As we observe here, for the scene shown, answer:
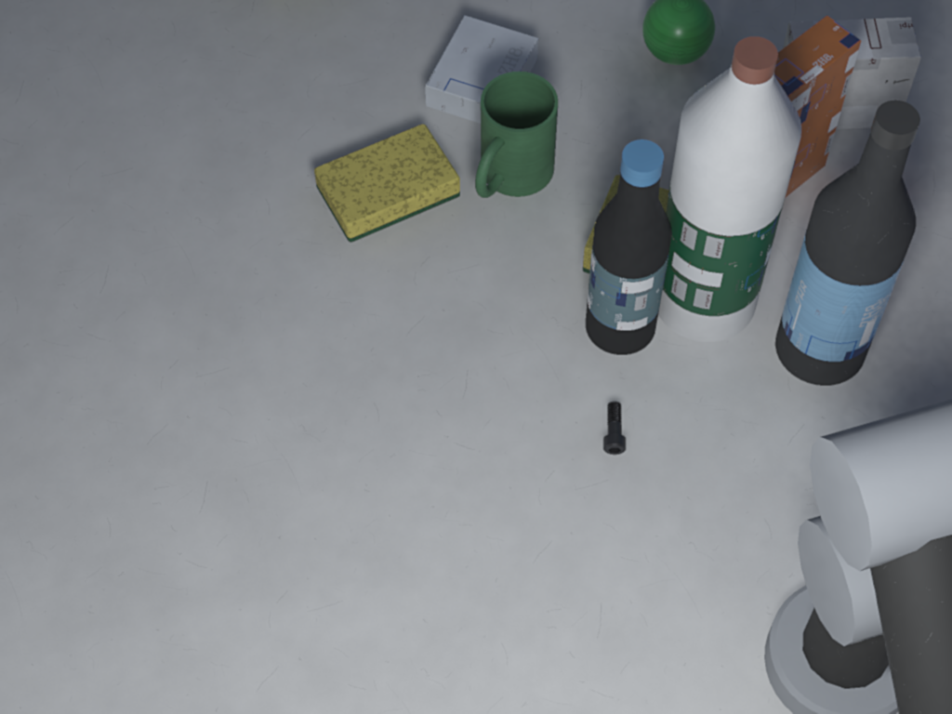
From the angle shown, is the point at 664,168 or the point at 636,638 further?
the point at 664,168

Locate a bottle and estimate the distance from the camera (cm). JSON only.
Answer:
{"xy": [629, 257], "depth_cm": 124.9}

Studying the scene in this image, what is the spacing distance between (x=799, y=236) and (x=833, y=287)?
0.665ft

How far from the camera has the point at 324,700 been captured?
122.0 cm

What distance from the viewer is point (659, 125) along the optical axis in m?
1.50

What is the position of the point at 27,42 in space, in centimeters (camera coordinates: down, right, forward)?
(-29.7, -42.3, 155.1)

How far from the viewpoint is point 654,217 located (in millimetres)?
1232

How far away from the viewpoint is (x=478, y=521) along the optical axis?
1.29 m

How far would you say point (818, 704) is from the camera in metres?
1.18

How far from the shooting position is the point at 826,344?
1301mm

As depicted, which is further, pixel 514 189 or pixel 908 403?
pixel 514 189

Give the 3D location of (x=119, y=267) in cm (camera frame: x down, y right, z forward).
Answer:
(-7.8, -30.8, 141.9)

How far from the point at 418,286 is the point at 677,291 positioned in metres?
0.23

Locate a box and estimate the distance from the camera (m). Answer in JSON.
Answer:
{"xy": [477, 65], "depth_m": 1.494}

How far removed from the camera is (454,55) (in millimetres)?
1501

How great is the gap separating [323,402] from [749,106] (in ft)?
1.41

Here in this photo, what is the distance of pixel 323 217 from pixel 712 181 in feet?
1.30

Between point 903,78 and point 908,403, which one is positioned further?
point 903,78

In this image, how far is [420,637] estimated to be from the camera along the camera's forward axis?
1245 mm
